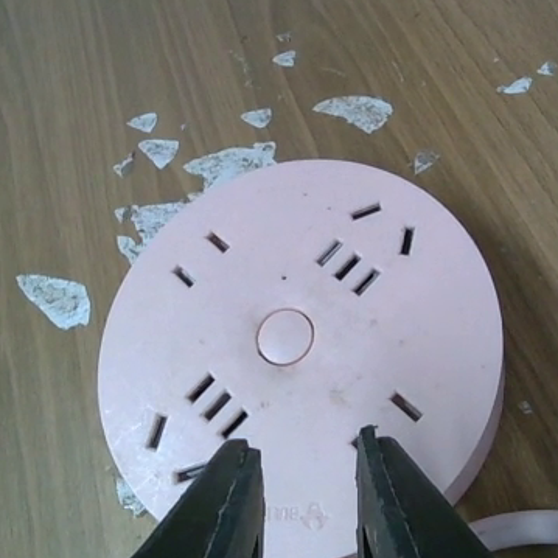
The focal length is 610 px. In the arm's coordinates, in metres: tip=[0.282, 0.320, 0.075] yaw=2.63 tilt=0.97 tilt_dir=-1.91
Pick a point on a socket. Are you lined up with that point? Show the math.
Socket: at (330, 311)
Spot straight below the gripper: (352, 498)
Error right in the image ≈ -0.004 m
Error up in the image ≈ 0.041 m
Image right, in the arm's axes = (cos(yaw), sin(yaw)) = (cos(2.63), sin(2.63)) = (-0.872, 0.490)
Image up, in the arm's axes = (-sin(yaw), cos(yaw)) = (-0.490, -0.872)
Move = error right × image right + error up × image up = -0.004 × (-0.872, 0.490) + 0.041 × (-0.490, -0.872) = (-0.017, -0.038) m
Target = tip + move = (0.282, 0.320) + (-0.017, -0.038) = (0.265, 0.282) m
Distance to move = √((-0.017)² + (-0.038)²) = 0.042 m
Lined up (within 0.02 m)? 0.042 ≥ 0.02, so no
